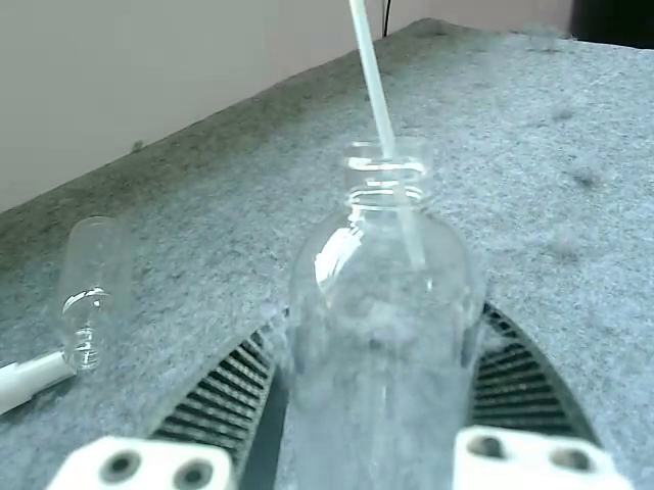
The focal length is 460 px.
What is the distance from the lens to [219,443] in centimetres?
8.7

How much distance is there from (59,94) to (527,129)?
41.3 centimetres

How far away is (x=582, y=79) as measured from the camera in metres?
0.478

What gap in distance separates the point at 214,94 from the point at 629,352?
0.450 m

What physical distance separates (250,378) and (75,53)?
0.408 metres

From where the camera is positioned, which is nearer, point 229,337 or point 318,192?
point 229,337

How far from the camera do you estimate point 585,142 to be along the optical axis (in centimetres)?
38.2

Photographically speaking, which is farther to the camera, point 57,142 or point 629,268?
point 57,142

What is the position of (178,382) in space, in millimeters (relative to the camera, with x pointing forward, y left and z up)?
(249, 79, -74)

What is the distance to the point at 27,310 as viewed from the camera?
1.007 feet

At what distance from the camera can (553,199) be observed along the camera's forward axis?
32.9 cm

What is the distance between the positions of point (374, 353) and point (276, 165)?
31.5 cm

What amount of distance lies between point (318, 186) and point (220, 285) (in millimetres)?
125

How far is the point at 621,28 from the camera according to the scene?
1.061 metres

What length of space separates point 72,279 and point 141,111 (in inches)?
8.54

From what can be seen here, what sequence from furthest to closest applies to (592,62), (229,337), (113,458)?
(592,62)
(229,337)
(113,458)

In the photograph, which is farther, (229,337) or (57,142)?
(57,142)

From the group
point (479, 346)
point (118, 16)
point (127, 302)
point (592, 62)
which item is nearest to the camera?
point (479, 346)

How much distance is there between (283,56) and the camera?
1.818 ft

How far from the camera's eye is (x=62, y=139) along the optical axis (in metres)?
0.420

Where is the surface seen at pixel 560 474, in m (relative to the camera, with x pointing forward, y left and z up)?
(0.071, -0.036, -0.035)

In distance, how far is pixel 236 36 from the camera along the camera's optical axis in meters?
0.501

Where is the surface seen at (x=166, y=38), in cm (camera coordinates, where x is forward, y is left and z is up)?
(45.0, 15.6, 20.1)
